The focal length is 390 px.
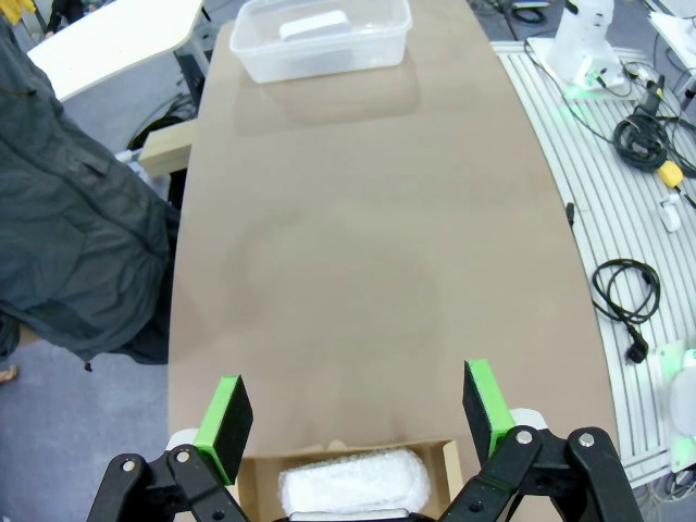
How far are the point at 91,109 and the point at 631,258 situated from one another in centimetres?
300.2

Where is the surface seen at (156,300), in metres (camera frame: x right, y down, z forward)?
(-0.356, 0.062, 0.663)

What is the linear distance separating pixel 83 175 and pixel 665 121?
127.0 cm

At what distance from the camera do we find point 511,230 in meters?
0.532

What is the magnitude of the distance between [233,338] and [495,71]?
0.656 m

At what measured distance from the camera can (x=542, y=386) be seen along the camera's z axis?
1.463ft

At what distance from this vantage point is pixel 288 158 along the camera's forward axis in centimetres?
62.2

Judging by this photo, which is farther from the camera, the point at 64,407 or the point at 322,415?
the point at 64,407

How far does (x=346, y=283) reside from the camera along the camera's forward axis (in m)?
0.530

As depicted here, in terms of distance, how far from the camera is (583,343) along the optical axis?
45.9 cm

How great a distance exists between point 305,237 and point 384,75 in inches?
14.04

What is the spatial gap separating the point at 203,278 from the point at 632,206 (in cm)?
82.1

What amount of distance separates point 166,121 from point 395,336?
1.991 m

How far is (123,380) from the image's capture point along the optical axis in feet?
4.781

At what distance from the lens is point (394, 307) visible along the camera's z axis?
509mm

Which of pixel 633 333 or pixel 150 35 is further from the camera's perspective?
pixel 150 35

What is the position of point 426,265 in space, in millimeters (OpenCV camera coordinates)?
(103, -1, 526)

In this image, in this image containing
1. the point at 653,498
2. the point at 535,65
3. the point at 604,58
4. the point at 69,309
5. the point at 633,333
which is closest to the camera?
the point at 69,309

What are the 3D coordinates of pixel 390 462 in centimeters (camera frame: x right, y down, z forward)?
(4.0, 19.4, 35.7)

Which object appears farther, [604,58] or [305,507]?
[604,58]

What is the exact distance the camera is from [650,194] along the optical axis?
671 mm

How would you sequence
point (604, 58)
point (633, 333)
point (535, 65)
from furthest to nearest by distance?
point (535, 65) → point (604, 58) → point (633, 333)

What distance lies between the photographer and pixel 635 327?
0.572 meters
